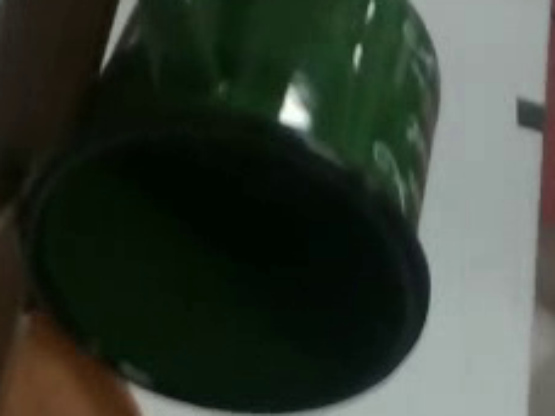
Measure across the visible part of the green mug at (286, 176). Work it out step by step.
Actual size ≈ 7.5 cm
Endpoints: (94, 91), (414, 233)
Size in the image = √((414 − 94)² + (233 − 91)²) = 350 px
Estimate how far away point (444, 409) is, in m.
0.59
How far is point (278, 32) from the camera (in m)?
0.31
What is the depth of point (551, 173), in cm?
136.6
